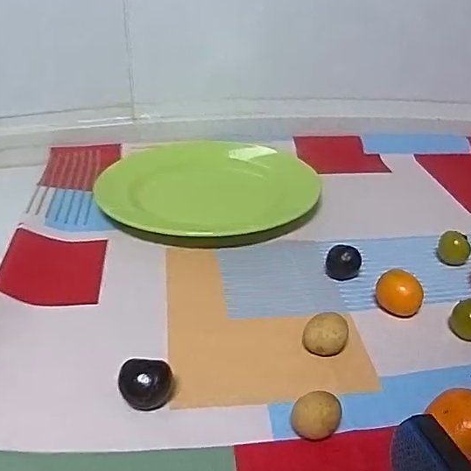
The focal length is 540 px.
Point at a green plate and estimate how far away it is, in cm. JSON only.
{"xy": [207, 193], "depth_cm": 52.5}
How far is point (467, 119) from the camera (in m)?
0.609
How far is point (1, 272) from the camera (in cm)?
40.1
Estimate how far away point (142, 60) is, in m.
0.589
